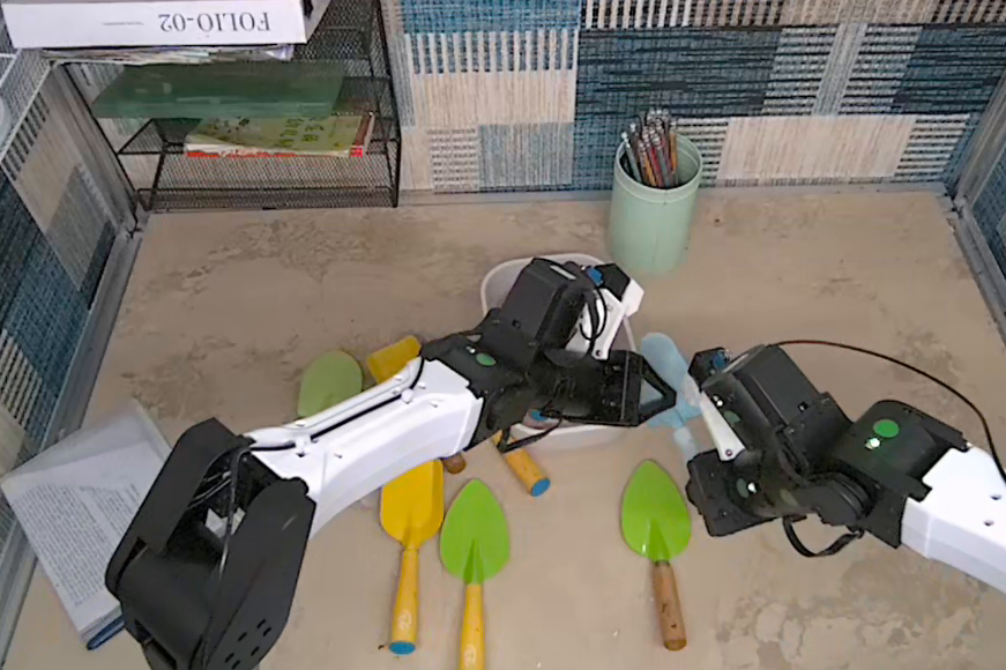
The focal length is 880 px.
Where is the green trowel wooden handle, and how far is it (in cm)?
(654, 519), 92.4 cm
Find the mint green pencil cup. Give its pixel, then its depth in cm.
(649, 222), 108.0 cm
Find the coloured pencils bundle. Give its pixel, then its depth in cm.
(650, 141), 104.7 cm
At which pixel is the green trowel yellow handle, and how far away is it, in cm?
(475, 538), 91.8 cm
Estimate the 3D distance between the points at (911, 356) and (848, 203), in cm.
26.5
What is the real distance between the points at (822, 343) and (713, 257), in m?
0.428
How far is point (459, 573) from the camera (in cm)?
89.3
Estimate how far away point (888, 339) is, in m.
1.082
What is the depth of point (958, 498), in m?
0.521
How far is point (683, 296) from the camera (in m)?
1.142
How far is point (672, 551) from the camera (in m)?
0.904
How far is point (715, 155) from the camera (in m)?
1.234
